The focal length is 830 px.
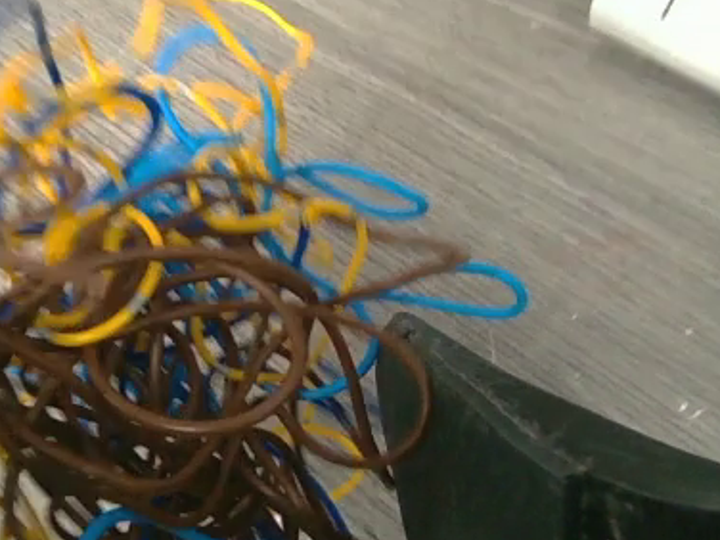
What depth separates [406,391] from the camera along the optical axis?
13.8 cm

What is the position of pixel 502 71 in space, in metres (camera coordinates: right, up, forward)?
(0.037, 0.053, 0.232)

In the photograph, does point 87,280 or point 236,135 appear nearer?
point 87,280

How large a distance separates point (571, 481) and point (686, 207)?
145 mm

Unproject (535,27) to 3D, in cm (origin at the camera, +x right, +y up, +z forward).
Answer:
(4.5, 6.5, 23.3)

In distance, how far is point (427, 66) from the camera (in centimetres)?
23.7

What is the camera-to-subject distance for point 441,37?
0.239 metres

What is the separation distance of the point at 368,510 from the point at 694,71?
123mm

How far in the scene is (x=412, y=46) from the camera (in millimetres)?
240

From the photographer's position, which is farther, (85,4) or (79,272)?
(85,4)

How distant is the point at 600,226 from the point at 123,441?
0.451 ft

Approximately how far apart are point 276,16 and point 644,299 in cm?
13.1

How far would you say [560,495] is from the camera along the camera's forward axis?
85 millimetres

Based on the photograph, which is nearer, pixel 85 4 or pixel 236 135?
pixel 236 135

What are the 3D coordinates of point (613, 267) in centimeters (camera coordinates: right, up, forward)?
(5.8, 0.1, 21.2)

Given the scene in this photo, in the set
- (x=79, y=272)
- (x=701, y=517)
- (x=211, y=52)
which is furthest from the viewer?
(x=211, y=52)

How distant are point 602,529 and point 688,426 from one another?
0.131m

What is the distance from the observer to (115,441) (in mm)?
119

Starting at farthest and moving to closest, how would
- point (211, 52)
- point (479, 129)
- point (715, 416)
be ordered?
point (211, 52)
point (479, 129)
point (715, 416)

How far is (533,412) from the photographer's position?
103mm

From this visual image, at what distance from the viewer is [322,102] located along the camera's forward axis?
0.241m

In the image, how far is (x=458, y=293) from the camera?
0.714 feet
